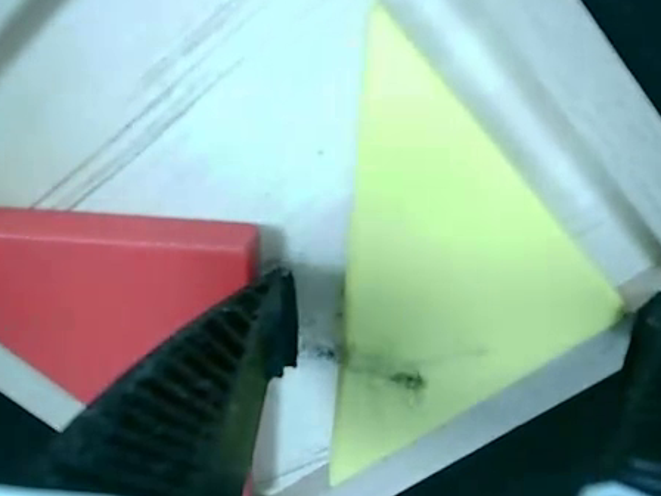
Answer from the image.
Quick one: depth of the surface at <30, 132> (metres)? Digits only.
0.12
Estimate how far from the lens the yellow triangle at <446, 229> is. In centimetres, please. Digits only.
13
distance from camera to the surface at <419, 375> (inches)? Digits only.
6
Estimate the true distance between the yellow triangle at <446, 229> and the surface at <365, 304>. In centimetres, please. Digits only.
2
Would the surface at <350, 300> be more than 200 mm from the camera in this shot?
Nope
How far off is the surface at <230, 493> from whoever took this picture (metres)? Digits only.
0.10
